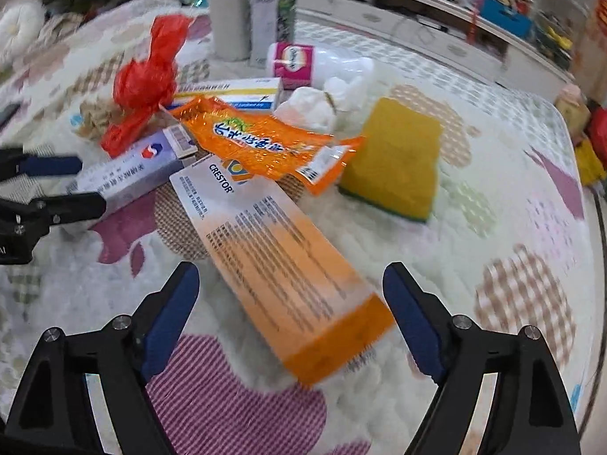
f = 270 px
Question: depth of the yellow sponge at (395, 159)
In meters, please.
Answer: 0.169

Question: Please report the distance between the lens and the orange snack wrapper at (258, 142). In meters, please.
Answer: 0.170

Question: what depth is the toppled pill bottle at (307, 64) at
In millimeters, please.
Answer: 242

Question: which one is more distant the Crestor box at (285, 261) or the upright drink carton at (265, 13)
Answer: upright drink carton

